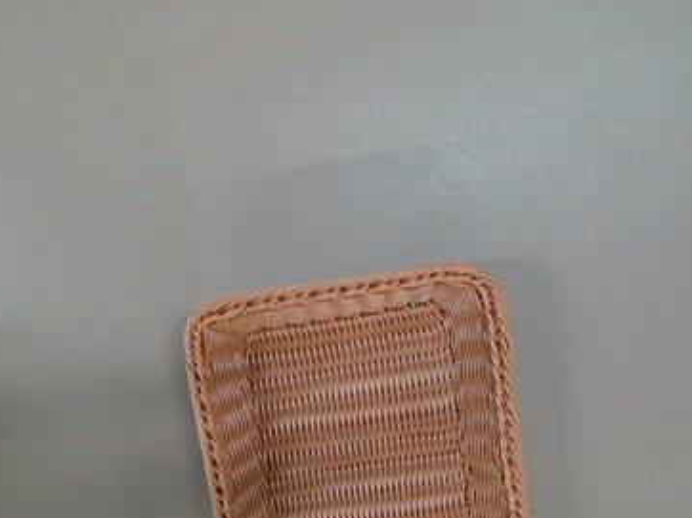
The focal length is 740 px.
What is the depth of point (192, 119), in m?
0.591
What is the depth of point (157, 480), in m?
0.644
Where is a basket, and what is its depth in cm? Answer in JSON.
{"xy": [358, 406], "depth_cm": 62.8}
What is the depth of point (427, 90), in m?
0.582
